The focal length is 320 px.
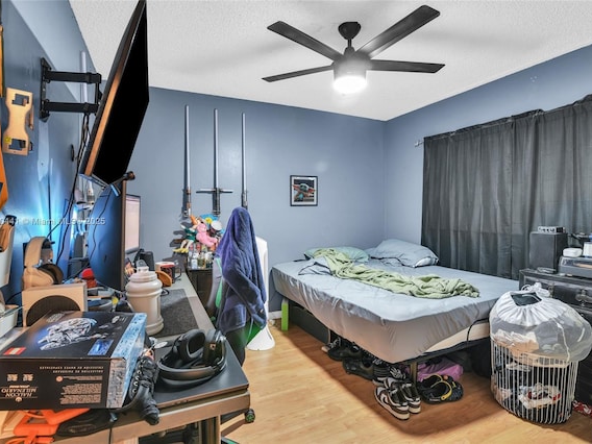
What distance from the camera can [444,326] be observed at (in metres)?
2.09

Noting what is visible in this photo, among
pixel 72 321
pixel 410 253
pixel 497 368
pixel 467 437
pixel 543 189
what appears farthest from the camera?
pixel 410 253

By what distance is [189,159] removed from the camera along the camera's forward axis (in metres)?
3.46

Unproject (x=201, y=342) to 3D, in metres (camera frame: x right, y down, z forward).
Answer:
(-0.27, 0.34, 0.91)

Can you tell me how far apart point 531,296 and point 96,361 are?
240cm

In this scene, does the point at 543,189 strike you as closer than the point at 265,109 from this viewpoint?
Yes

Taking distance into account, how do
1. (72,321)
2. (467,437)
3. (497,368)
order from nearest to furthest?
(72,321) < (467,437) < (497,368)

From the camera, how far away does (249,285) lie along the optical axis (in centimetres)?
185

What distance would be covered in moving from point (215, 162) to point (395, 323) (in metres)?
2.56

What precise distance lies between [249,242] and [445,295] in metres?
1.48

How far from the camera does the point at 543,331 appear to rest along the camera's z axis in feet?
5.98

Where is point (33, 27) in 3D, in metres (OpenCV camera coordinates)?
(-1.01, -0.75, 1.26)

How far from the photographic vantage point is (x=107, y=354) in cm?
63

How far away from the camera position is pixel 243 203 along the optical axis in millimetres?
3651

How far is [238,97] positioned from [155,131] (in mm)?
965

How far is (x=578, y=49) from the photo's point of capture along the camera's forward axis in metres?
2.45

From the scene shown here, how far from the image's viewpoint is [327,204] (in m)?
4.16

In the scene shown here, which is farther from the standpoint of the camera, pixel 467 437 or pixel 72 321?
pixel 467 437

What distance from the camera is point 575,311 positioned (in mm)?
1967

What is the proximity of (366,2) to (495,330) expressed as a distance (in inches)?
87.4

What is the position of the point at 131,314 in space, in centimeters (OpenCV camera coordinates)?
(-42, 24, 84)

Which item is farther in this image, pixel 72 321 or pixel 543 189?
pixel 543 189

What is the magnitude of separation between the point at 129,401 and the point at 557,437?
2.30 meters
